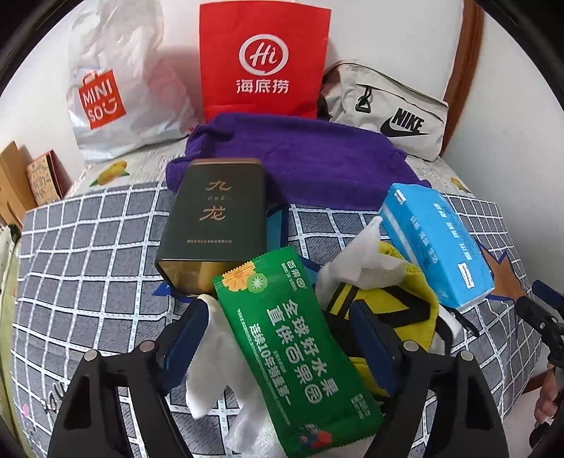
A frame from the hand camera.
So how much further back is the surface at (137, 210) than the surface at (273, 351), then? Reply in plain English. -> From the viewpoint, the surface at (137, 210) is farther than the surface at (273, 351) by approximately 4.6 inches.
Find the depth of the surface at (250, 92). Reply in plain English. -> Along the camera's viewing axis, the surface at (250, 92) is 12.9 inches out.
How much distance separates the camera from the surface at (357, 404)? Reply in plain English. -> The distance between the lens and the surface at (357, 404) is 3.2 inches.
